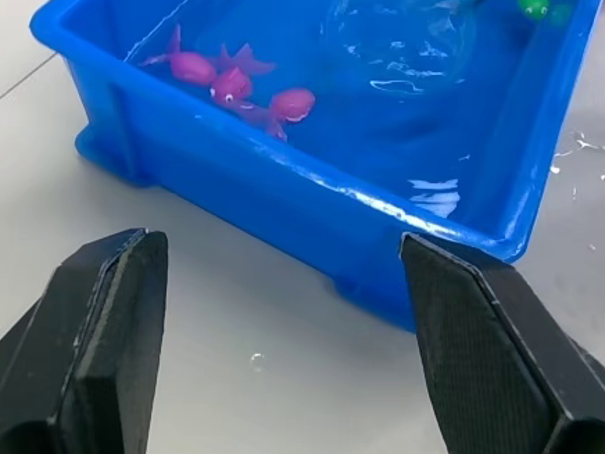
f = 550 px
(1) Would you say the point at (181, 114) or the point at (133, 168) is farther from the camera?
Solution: The point at (133, 168) is farther.
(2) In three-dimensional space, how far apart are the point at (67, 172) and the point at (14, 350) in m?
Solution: Straight line: 0.205 meters.
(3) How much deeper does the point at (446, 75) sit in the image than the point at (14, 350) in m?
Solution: Estimated 0.221 meters.
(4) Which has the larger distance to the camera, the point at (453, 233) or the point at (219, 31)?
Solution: The point at (219, 31), it's more distant.
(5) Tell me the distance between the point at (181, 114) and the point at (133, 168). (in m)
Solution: Around 0.063 meters, point to point.
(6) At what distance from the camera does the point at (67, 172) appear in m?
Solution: About 0.246 meters.
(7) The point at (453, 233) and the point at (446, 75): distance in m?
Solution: 0.144 meters
